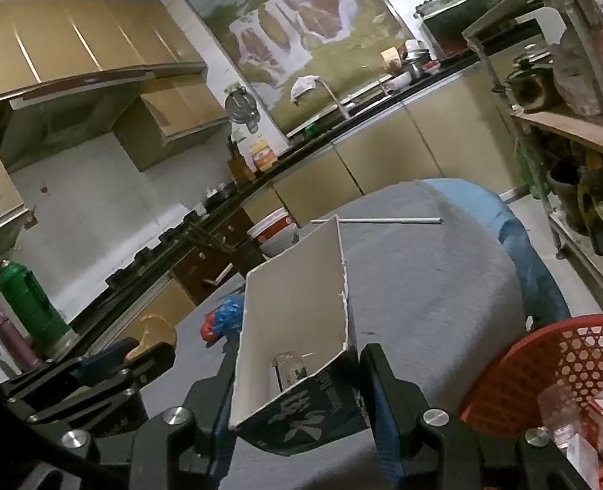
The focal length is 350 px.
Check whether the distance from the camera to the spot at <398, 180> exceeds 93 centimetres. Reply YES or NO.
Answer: YES
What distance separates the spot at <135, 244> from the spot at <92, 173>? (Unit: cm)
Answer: roughly 46 centimetres
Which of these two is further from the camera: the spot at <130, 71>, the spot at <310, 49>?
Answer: the spot at <310, 49>
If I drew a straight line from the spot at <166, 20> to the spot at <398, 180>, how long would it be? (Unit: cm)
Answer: roughly 196 centimetres
